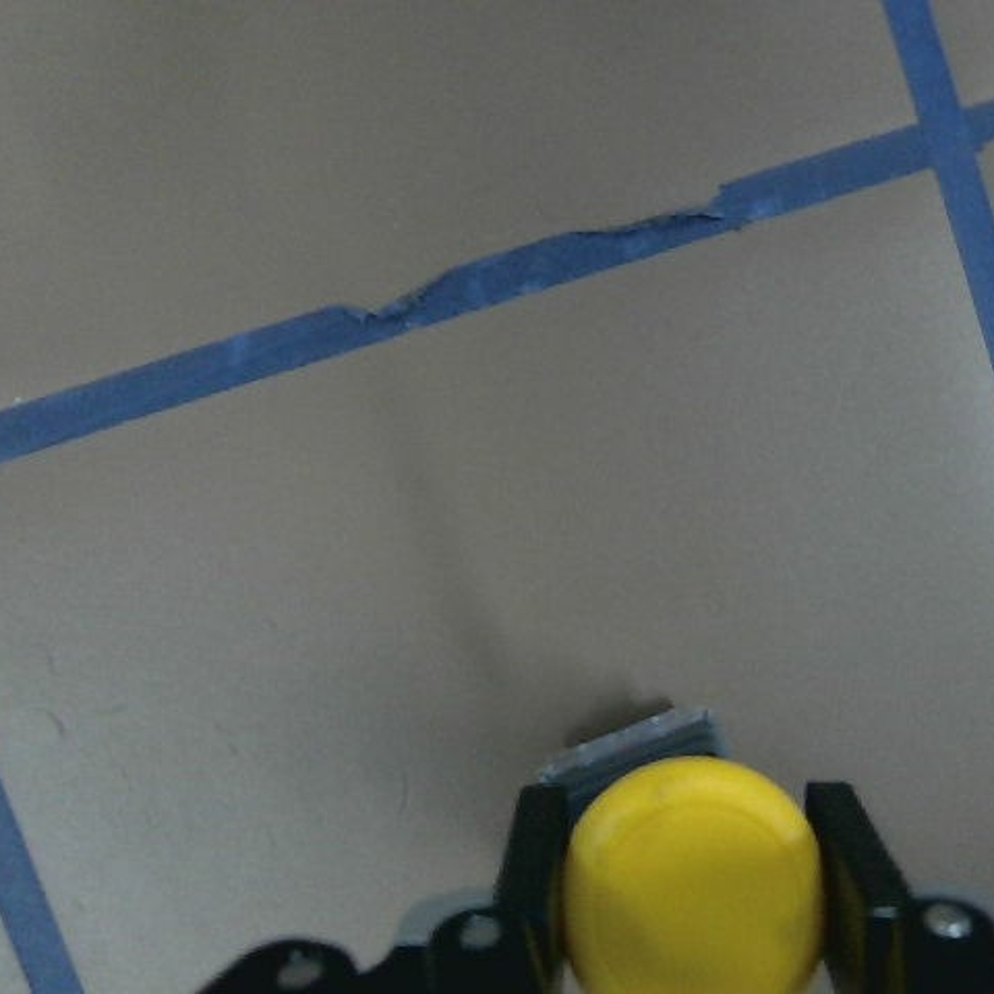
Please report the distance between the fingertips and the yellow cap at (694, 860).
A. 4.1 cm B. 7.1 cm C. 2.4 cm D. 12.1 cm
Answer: C
